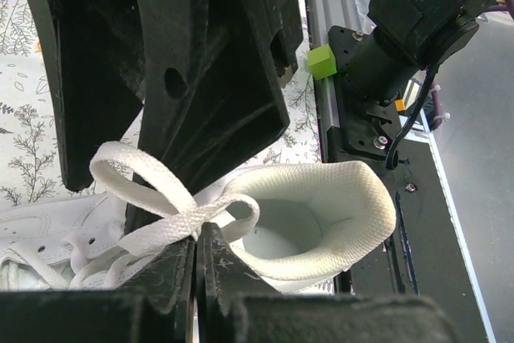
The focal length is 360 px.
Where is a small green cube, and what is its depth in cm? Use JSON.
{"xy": [320, 56], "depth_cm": 40.5}
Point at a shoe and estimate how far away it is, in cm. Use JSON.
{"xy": [46, 246], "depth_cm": 17.9}
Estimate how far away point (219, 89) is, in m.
0.12
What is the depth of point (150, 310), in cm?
3.8
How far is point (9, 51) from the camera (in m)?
0.33
